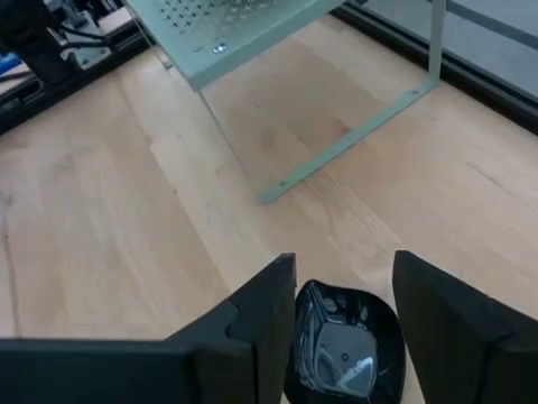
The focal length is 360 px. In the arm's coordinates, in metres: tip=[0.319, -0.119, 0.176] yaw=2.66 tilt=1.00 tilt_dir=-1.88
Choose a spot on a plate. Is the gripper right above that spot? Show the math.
Plate: at (339, 350)
Going straight down, the gripper lands at: (388, 372)
Offset right in the image ≈ -0.031 m
Offset up in the image ≈ 0.013 m
Image right, in the arm's axes = (cos(yaw), sin(yaw)) = (cos(2.66), sin(2.66)) = (-0.886, 0.463)
Image up, in the arm's axes = (-sin(yaw), cos(yaw)) = (-0.463, -0.886)
Move = offset right × image right + offset up × image up = -0.031 × (-0.886, 0.463) + 0.013 × (-0.463, -0.886) = (0.021, -0.026) m
New position = tip + move = (0.319, -0.119) + (0.021, -0.026) = (0.340, -0.145) m
Distance to move = √(0.021² + (-0.026)²) = 0.033 m
Lined up (within 0.02 m)? 0.033 ≥ 0.02, so no
